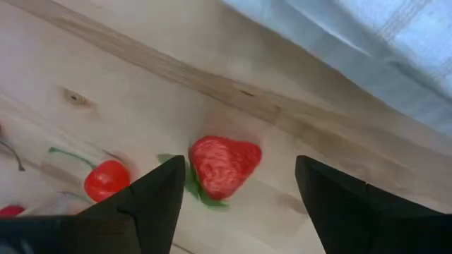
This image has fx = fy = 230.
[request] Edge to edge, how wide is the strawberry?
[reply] roughly 1.2 inches
